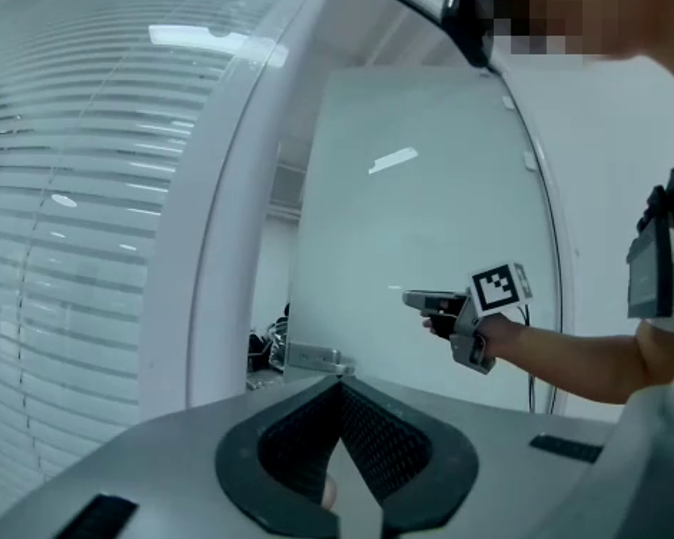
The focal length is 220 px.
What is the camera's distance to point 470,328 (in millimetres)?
265

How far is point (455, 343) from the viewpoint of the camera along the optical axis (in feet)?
0.963

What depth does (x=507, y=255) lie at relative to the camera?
560 mm

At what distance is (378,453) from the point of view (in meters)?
0.070

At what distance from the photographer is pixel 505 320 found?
26.6cm

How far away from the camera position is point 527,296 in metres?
0.226
